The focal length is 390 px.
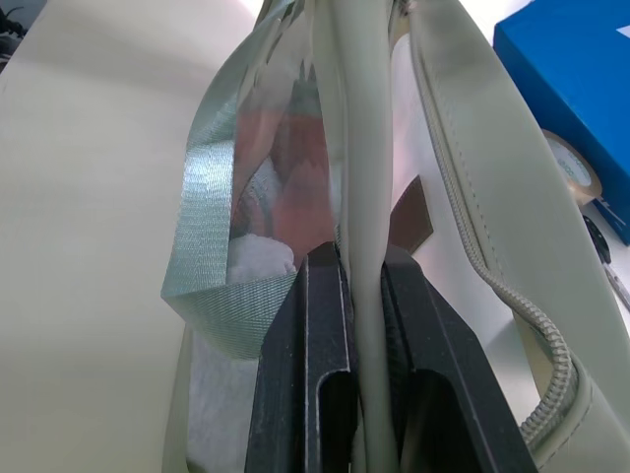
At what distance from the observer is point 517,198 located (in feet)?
0.329

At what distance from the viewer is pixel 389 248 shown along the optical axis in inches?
3.01

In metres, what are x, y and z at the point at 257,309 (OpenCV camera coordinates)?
(-0.014, 0.020, 0.105)

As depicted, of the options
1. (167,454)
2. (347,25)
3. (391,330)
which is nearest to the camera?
(391,330)

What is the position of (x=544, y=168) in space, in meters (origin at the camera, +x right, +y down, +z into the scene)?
(0.063, -0.018, 0.103)

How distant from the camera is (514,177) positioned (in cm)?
10.4

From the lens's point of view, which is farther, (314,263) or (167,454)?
(167,454)

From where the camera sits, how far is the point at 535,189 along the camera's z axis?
0.101m

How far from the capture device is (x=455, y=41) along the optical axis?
5.00 inches

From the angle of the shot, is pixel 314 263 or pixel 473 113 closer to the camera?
pixel 314 263

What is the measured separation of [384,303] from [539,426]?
1.30 inches

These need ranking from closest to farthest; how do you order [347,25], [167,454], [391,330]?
1. [391,330]
2. [347,25]
3. [167,454]

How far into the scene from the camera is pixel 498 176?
0.105m

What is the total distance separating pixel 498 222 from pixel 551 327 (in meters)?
0.031

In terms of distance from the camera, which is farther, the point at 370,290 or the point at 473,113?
the point at 473,113

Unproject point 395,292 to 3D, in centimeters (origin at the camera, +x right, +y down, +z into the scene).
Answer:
(1.4, 1.0, 6.6)

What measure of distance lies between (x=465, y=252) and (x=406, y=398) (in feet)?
0.166

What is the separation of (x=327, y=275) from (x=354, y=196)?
0.017 meters

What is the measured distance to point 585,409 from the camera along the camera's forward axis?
0.220ft

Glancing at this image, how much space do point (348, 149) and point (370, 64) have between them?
0.023 meters

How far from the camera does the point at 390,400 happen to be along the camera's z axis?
63mm

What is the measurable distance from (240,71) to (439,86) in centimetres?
9.1

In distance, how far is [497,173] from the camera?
105 millimetres
